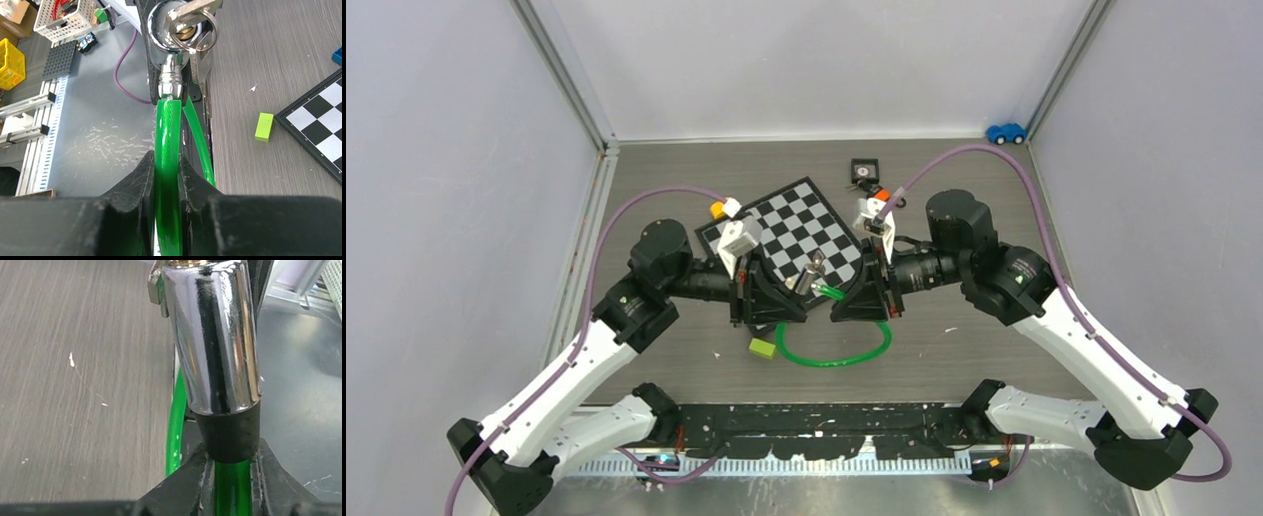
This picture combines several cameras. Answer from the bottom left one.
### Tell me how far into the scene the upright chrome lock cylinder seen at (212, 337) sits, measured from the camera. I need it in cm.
8.8 cm

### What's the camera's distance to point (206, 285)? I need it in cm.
8.3 cm

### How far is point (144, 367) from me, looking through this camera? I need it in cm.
59.7 cm

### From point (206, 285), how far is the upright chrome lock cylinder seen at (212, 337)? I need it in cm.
1.2 cm

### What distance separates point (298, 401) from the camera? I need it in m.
0.625 m

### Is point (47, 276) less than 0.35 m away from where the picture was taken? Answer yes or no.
no

